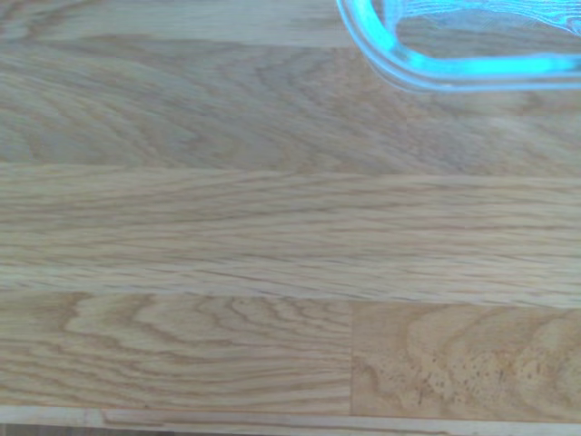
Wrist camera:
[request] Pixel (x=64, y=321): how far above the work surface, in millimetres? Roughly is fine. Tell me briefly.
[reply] Its height is 0 mm.
